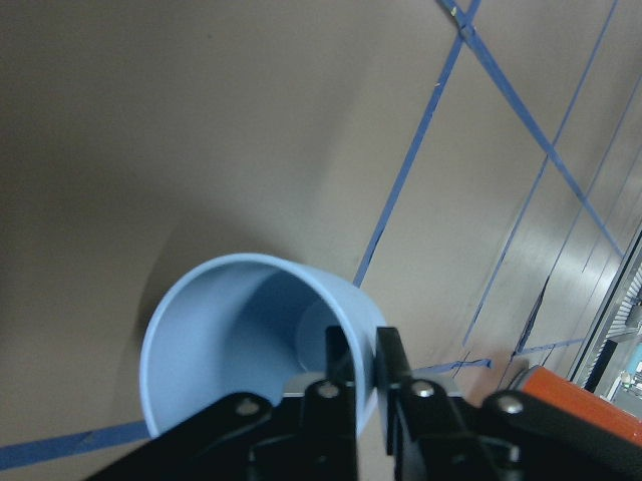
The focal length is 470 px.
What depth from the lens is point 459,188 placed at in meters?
0.348

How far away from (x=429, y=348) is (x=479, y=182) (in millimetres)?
154

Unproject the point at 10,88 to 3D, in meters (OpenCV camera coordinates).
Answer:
(-0.085, -0.040, 0.125)

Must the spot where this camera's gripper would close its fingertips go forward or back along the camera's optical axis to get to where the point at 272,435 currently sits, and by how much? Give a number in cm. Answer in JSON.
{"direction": "back", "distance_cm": 5.6}

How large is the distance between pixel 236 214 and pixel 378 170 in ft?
0.319

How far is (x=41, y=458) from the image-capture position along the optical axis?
0.173 m

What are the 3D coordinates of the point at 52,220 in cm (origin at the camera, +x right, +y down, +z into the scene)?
(-8.6, -0.6, 14.6)

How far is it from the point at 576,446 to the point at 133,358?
0.160 meters

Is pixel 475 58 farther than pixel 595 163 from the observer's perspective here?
No

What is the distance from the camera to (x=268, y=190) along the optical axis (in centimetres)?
20.7

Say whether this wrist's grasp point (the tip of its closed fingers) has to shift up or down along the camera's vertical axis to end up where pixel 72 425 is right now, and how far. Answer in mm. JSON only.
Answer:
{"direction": "down", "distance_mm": 32}

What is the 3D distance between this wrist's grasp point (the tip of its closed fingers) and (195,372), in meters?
0.070

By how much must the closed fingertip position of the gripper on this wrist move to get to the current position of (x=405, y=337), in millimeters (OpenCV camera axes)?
(50, 40, 216)

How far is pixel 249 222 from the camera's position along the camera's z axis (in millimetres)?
206

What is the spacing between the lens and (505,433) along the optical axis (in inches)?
3.96

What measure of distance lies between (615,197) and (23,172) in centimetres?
88.1

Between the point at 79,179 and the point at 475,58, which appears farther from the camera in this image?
the point at 475,58

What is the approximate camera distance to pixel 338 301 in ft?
0.497

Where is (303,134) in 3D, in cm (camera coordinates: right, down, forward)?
(-1.1, -4.7, 21.1)

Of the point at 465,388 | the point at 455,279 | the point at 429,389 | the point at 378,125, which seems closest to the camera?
the point at 429,389

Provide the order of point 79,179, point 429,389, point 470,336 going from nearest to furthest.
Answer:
point 429,389 < point 79,179 < point 470,336

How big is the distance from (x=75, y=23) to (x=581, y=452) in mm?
161

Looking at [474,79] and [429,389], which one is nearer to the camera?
[429,389]

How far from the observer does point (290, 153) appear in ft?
0.686

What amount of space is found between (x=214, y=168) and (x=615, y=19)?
0.474 meters

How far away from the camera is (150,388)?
0.162m

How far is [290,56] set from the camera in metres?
0.189
